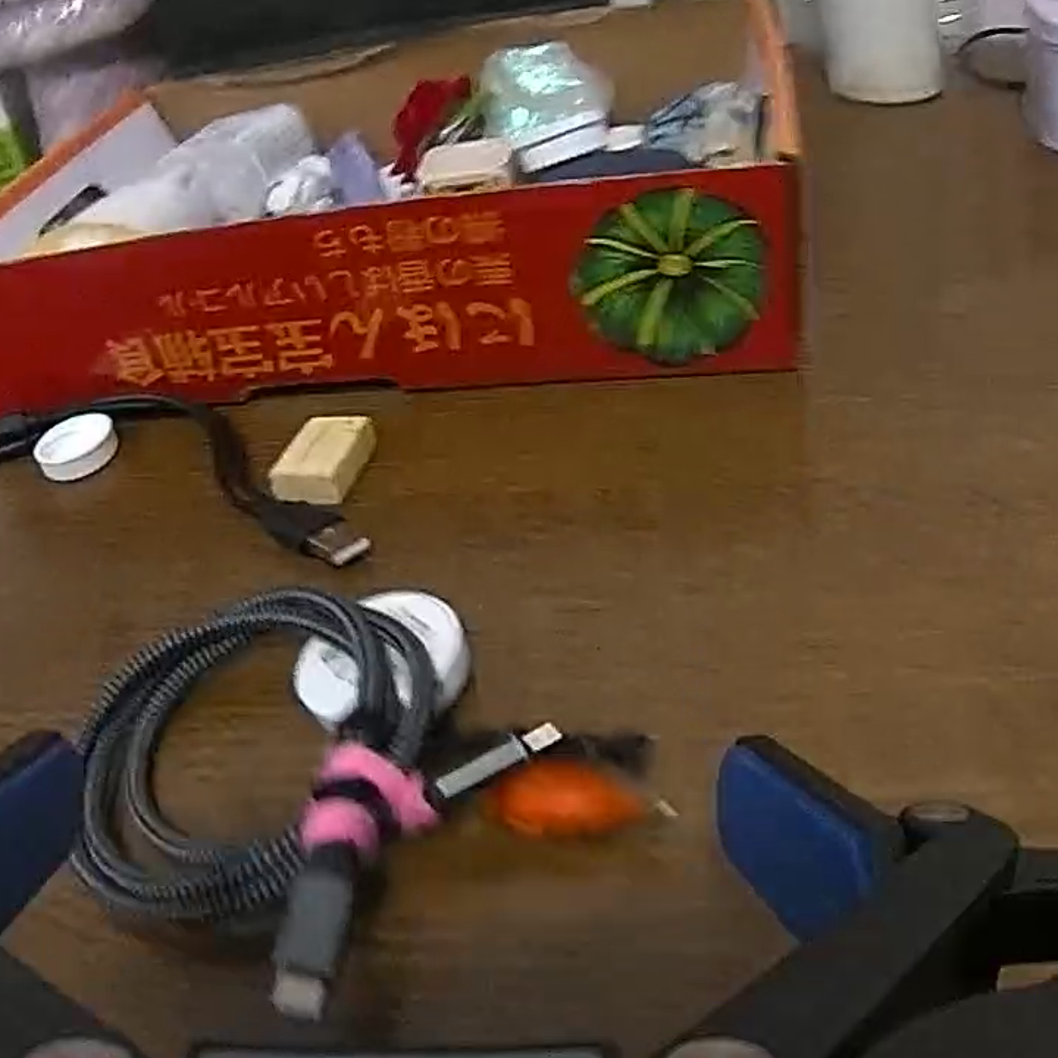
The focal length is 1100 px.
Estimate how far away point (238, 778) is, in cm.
24.6
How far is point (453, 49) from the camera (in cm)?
50.0
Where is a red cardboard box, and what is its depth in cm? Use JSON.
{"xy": [359, 312], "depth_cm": 34.5}
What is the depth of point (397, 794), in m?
0.20
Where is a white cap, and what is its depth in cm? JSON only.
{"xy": [75, 447], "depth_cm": 37.3}
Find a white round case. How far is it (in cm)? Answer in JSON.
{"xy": [431, 625], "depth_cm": 24.7}
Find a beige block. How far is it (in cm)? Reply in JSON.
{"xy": [322, 454], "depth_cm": 32.6}
